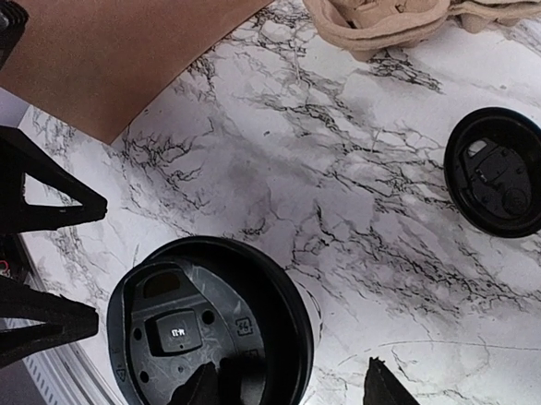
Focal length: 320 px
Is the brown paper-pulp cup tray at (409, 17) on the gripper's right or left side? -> right
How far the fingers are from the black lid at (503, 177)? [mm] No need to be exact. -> 195mm
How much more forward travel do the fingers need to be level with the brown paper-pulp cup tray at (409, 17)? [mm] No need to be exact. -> 155mm
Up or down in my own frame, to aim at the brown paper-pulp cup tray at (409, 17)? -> up
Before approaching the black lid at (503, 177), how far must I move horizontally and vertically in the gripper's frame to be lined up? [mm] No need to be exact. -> right 151mm, up 32mm
